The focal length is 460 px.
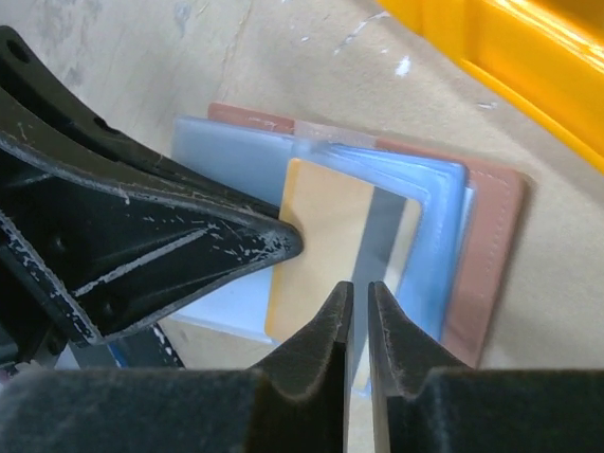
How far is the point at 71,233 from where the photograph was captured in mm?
165

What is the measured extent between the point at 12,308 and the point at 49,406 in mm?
142

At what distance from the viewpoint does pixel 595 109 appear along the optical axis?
0.290 feet

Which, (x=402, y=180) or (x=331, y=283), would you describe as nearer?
(x=402, y=180)

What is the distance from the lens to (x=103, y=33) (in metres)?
0.331

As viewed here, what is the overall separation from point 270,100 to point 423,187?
0.313ft

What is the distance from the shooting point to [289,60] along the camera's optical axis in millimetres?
207

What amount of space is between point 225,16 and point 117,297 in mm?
145

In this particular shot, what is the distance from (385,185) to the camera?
16.3 cm

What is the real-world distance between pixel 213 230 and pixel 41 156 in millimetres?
56

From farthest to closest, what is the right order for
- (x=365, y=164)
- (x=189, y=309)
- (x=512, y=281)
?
(x=189, y=309) > (x=365, y=164) > (x=512, y=281)

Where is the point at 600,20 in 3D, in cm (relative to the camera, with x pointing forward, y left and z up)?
(11.6, -8.1, 5.6)

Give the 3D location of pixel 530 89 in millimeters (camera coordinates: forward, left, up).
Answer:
(101, -53, 32)

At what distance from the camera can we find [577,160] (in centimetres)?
12.5

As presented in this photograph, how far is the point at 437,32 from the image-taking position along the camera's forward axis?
0.115 m

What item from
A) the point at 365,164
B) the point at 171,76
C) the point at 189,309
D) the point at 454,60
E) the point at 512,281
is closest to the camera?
the point at 454,60

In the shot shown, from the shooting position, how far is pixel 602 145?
3.60 inches

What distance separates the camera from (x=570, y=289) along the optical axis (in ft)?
0.424

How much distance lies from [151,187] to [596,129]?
0.131m

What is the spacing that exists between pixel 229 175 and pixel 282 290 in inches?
2.12

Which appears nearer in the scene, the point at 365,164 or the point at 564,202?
the point at 564,202

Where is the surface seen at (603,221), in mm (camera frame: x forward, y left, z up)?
(121, -86, 2)

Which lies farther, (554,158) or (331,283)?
(331,283)
